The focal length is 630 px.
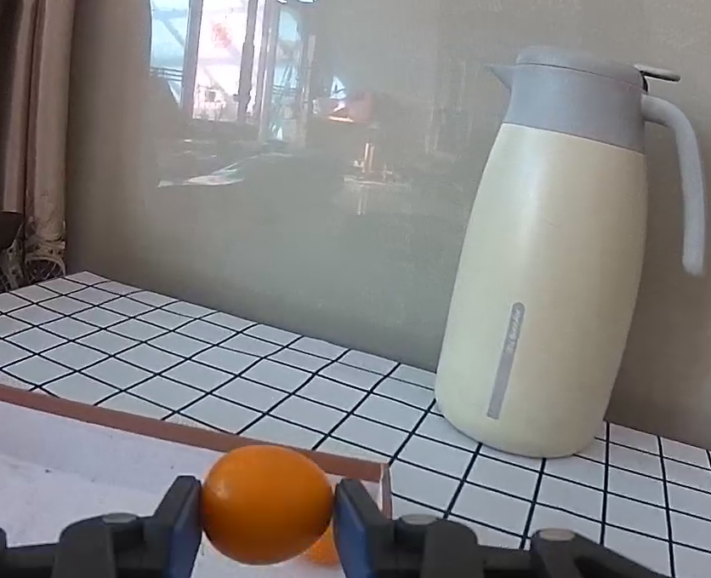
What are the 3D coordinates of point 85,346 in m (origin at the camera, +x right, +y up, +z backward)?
(-0.222, -0.046, -0.491)

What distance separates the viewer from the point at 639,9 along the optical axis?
46.6cm

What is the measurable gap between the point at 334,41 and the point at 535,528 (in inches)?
17.91

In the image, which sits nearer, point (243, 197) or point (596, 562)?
point (596, 562)

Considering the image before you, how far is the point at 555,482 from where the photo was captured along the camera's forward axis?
398 mm

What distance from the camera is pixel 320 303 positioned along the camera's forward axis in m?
0.626

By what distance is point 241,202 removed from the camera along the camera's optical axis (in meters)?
0.641

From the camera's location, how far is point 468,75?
535 mm

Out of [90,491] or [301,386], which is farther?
[301,386]

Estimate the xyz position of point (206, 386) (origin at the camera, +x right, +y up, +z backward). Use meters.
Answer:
(-0.110, -0.072, -0.459)

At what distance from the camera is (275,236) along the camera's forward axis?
63.2 cm

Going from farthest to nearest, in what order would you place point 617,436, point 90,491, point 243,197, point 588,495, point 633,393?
point 243,197, point 633,393, point 617,436, point 588,495, point 90,491

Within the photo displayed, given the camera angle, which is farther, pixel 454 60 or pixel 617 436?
pixel 454 60

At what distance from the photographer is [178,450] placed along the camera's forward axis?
30.5 centimetres

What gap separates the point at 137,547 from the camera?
91mm

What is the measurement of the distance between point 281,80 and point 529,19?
0.806ft

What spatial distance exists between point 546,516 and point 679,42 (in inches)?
15.43

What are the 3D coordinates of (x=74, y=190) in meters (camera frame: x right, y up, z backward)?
(-0.343, 0.127, -0.726)

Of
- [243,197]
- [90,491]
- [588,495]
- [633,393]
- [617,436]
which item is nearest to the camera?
[90,491]

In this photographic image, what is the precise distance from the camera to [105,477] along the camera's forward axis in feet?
1.014

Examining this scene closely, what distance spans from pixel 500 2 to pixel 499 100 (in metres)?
0.089

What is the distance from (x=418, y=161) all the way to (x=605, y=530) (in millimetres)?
352

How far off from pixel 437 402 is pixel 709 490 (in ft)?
0.739
